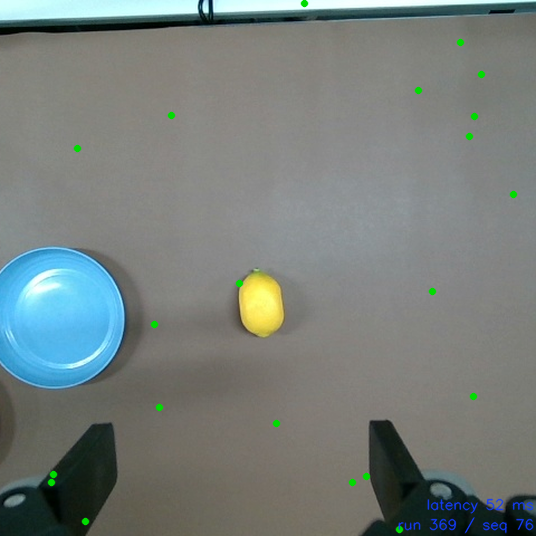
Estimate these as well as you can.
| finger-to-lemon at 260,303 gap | 0.399 m |
